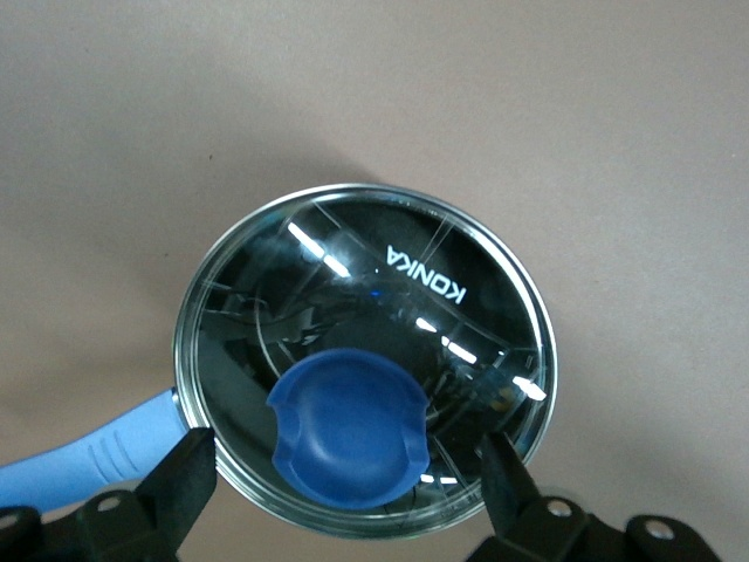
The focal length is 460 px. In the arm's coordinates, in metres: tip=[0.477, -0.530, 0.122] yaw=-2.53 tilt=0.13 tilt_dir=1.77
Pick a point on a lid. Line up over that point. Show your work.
Lid: pixel (383, 272)
Going straight down, the gripper lands at: (349, 457)
Offset right in the image ≈ 0.011 m
Offset up in the image ≈ 0.058 m
Image right, in the arm's axes = (cos(yaw), sin(yaw)) = (cos(-2.53), sin(-2.53)) = (-0.819, -0.574)
Image up, in the arm's axes = (-sin(yaw), cos(yaw)) = (0.574, -0.819)
Move = offset right × image right + offset up × image up = 0.011 × (-0.819, -0.574) + 0.058 × (0.574, -0.819) = (0.024, -0.054) m
New position = tip + move = (0.477, -0.530) + (0.024, -0.054) = (0.501, -0.584) m
Length of the move = √(0.024² + (-0.054)²) = 0.059 m
Lined up already (within 0.02 m)? 0.059 ≥ 0.02, so no
